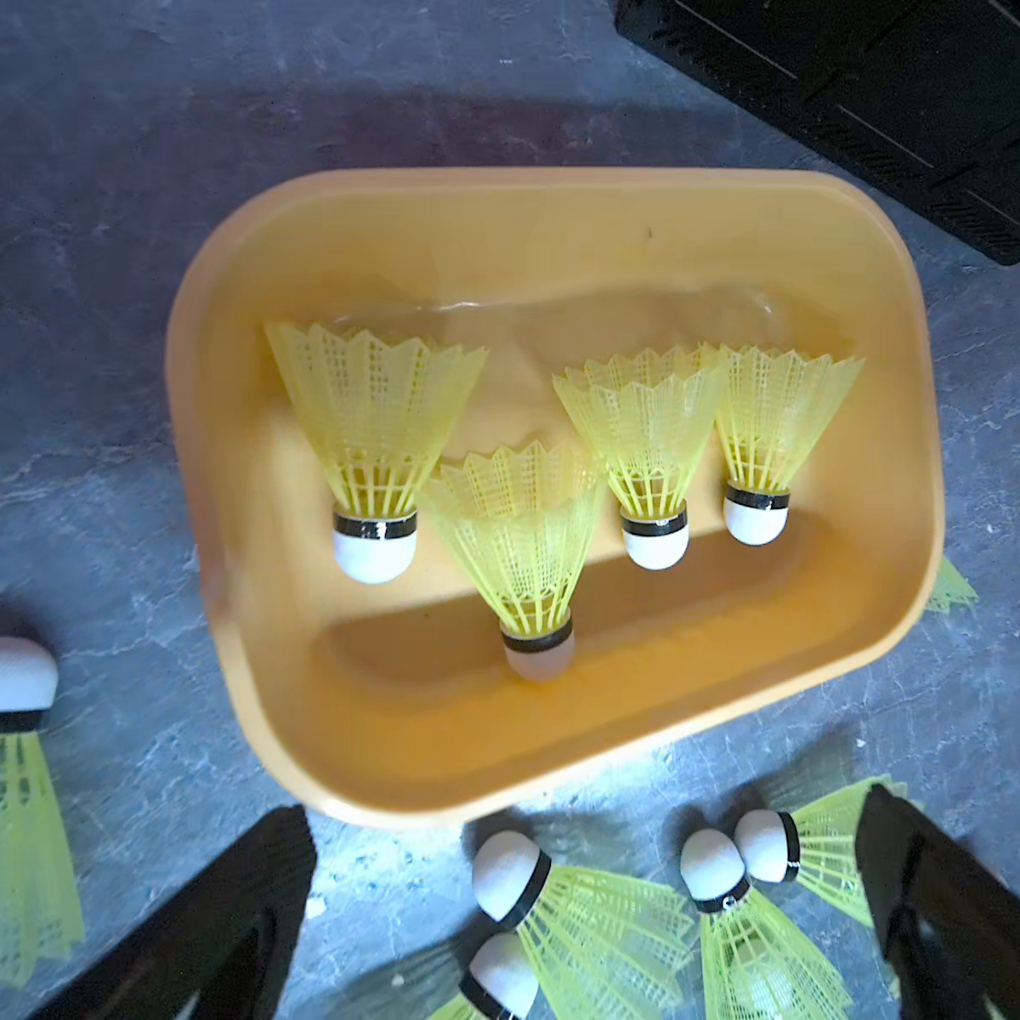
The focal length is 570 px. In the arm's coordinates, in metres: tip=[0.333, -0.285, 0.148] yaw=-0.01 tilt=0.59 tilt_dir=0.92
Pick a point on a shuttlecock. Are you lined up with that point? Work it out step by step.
Shuttlecock: at (376, 394)
Going straight down, the gripper lands at: (458, 644)
Offset right in the picture: about -0.031 m
Offset up in the picture: about 0.080 m
Picture right, in the arm's axes = (cos(yaw), sin(yaw)) = (cos(-0.01), sin(-0.01)) = (1.000, -0.010)
Picture up, in the arm's axes = (-sin(yaw), cos(yaw)) = (0.010, 1.000)
Move = offset right * picture right + offset up * picture up = -0.031 * (1.000, -0.010) + 0.080 * (0.010, 1.000) = (-0.030, 0.080) m
New position = tip + move = (0.333, -0.285) + (-0.030, 0.080) = (0.303, -0.205) m
Length of the move = sqrt((-0.030)^2 + 0.080^2) = 0.085 m
Lined up (within 0.02 m)? 0.085 >= 0.02, so no
